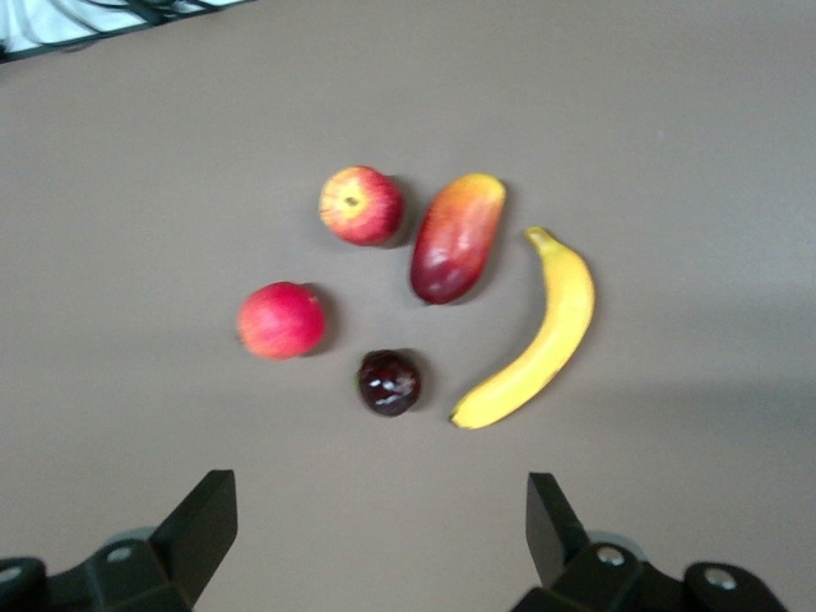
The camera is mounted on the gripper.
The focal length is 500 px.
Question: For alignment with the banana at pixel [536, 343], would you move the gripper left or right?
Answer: Right.

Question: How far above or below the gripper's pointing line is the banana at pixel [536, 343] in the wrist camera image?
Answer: Up 0.5 inches.

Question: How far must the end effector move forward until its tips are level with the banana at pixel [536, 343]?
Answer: 10.0 inches.

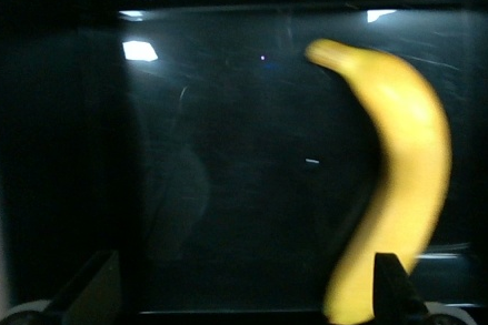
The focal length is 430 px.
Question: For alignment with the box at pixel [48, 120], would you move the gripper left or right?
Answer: Left.

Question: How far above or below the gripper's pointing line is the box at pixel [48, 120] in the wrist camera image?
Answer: Up 2.0 inches.

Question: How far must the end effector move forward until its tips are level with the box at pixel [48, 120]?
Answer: 3.4 inches.

